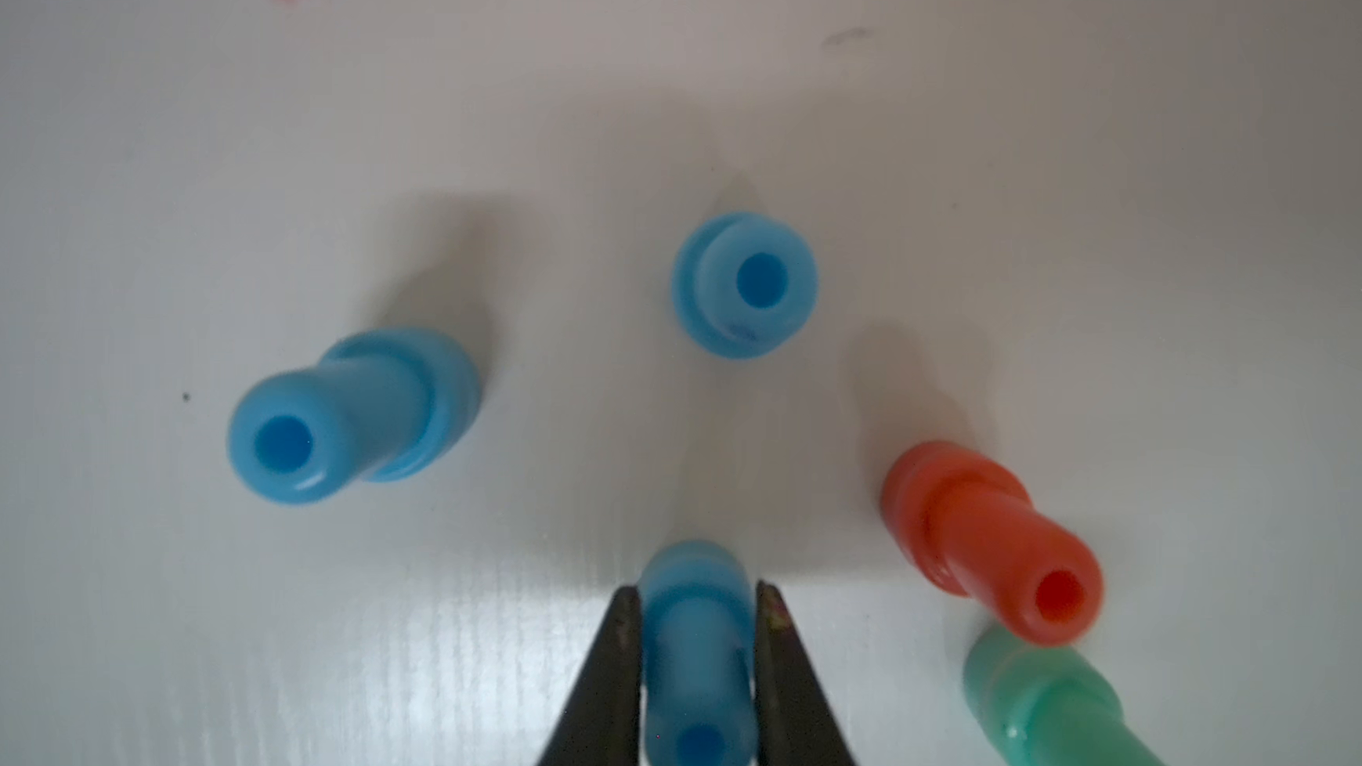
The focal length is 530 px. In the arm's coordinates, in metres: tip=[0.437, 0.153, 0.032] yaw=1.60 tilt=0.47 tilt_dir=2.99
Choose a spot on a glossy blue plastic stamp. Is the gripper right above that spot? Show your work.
Glossy blue plastic stamp: at (695, 677)
Spot straight below the gripper: (702, 623)
Gap right in the image ≈ -0.002 m
Gap up in the image ≈ -0.002 m
Image right, in the arm's axes = (cos(yaw), sin(yaw)) = (cos(1.60), sin(1.60)) = (-0.029, 1.000)
Image up, in the arm's axes = (-sin(yaw), cos(yaw)) = (-1.000, -0.029)
Move = gap right × image right + gap up × image up = -0.002 × (-0.029, 1.000) + (-0.002) × (-1.000, -0.029) = (0.002, -0.002) m
Goal = tip + move = (0.437, 0.153) + (0.002, -0.002) = (0.439, 0.151) m
Distance to move = √(0.002² + (-0.002)²) = 0.003 m
Lined up (within 0.02 m)? 0.003 < 0.02, so yes
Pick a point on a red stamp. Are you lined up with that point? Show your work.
Red stamp: at (988, 538)
Spot straight below the gripper: (702, 623)
Gap right in the image ≈ 0.050 m
Gap up in the image ≈ 0.015 m
Image right, in the arm's axes = (cos(yaw), sin(yaw)) = (cos(1.60), sin(1.60)) = (-0.029, 1.000)
Image up, in the arm's axes = (-sin(yaw), cos(yaw)) = (-1.000, -0.029)
Move = gap right × image right + gap up × image up = 0.050 × (-0.029, 1.000) + 0.015 × (-1.000, -0.029) = (-0.016, 0.050) m
Goal = tip + move = (0.437, 0.153) + (-0.016, 0.050) = (0.421, 0.203) m
Distance to move = √((-0.016)² + 0.050²) = 0.052 m
Lined up (within 0.02 m)? 0.052 ≥ 0.02, so no
